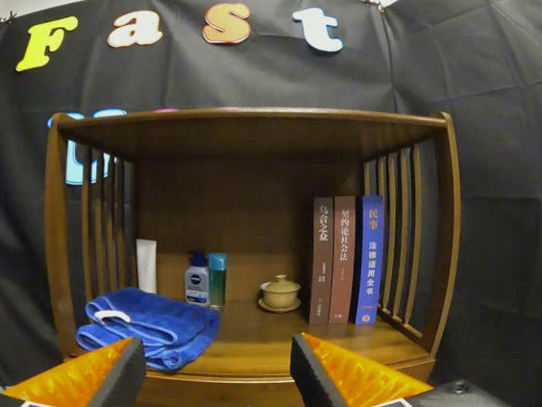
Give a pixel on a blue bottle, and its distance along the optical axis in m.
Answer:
[196,281], 0.639 m

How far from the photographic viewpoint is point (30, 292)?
88.8 centimetres

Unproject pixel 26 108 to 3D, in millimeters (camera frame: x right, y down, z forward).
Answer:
(-977, -467, 946)

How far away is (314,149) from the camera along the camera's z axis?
0.59 metres

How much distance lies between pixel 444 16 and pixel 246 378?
1535mm

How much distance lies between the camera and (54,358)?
873mm

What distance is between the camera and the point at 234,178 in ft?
2.31

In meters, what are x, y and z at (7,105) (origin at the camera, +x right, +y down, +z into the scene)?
(-1.089, -0.500, 0.922)

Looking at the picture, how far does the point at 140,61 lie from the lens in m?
1.08

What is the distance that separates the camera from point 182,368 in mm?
358

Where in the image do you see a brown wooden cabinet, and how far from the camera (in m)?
(251, 304), 0.660 m

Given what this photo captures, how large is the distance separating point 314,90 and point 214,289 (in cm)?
95.3

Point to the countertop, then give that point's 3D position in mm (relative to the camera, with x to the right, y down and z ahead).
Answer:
[270, 342], at (7, 257, 468)

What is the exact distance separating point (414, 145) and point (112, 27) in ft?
4.42

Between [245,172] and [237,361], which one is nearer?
[237,361]

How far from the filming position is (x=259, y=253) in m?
0.70

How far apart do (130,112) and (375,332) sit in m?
1.11

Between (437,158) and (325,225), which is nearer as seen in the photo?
(437,158)

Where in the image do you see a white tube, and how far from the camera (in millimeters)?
(145, 265), 605 millimeters

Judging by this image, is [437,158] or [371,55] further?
[371,55]

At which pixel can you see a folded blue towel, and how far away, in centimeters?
(150, 327), 38.7 centimeters

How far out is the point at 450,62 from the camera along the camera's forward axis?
0.96 metres
